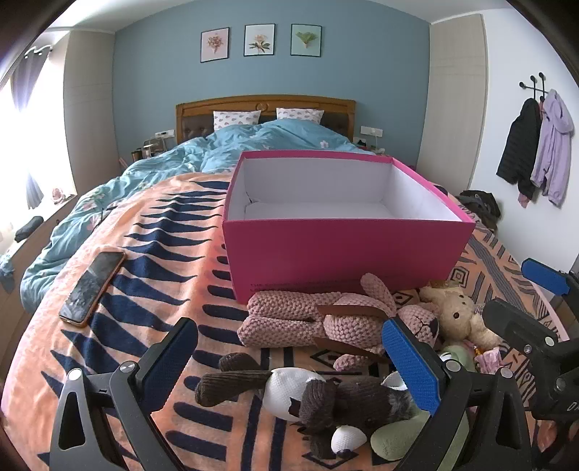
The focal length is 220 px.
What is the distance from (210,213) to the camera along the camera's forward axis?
1.324ft

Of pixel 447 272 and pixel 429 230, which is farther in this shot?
pixel 447 272

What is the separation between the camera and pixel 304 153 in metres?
0.38

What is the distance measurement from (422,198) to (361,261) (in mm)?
166

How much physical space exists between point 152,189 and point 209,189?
0.20 m

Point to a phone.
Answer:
[92, 288]

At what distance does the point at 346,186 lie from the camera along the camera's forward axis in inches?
17.04

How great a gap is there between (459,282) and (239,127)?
1912mm

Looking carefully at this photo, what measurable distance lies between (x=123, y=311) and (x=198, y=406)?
158 millimetres

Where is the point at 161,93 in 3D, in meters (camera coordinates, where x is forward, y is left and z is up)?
(1.687, 1.469, 1.825)

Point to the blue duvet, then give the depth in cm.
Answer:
[224,149], 116.9 cm

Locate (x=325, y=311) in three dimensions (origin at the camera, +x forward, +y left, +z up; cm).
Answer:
(18.8, -2.9, -4.8)

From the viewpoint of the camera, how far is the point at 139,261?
0.29 m

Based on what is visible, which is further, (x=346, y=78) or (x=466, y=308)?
(x=346, y=78)

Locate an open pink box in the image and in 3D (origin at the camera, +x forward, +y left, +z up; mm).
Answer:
(344, 250), at (213, -51, 5)

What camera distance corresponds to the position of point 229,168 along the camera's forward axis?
0.73 m

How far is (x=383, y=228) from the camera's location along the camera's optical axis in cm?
20.1

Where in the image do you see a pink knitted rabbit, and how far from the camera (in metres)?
(315, 319), 0.207 metres

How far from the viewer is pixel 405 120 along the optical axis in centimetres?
186.2

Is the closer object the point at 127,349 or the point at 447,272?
the point at 127,349

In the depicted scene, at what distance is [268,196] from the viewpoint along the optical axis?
426 mm

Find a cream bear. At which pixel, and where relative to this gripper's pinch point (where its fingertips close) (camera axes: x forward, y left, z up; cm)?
[456,315], offset (4.8, -17.0, -2.7)
